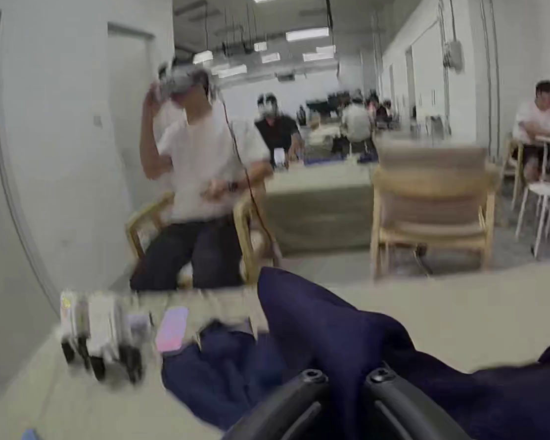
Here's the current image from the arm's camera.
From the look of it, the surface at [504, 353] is 0.4 m from the camera.
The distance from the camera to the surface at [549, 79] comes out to 1.6 m.
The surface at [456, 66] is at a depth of 2.7 m.
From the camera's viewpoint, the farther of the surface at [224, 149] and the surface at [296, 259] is the surface at [296, 259].
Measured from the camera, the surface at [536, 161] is 1.6 m away.
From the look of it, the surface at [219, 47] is 6.9 m from the camera.
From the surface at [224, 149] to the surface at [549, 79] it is 3.1 m.
